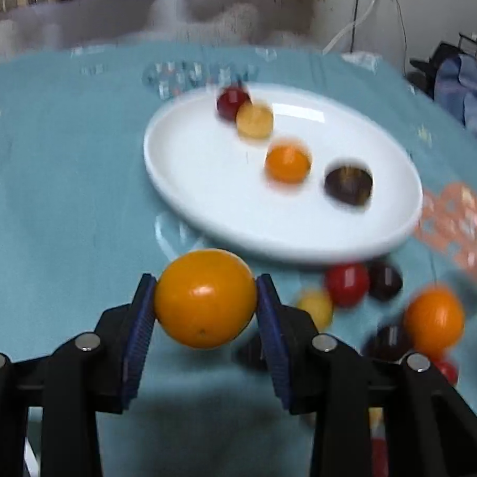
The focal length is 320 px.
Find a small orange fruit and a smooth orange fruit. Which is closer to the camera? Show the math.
Small orange fruit: at (287, 160), depth ≈ 26.3 cm
Smooth orange fruit: at (205, 293), depth ≈ 9.8 cm
Compare the depths: 9.8 < 26.3
Answer: smooth orange fruit
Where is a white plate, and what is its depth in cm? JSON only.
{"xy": [209, 172], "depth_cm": 28.3}
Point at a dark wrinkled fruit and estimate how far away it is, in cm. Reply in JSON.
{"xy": [349, 184], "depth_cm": 24.8}
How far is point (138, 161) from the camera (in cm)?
29.5
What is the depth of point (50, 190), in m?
0.259
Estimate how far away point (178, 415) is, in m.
0.139
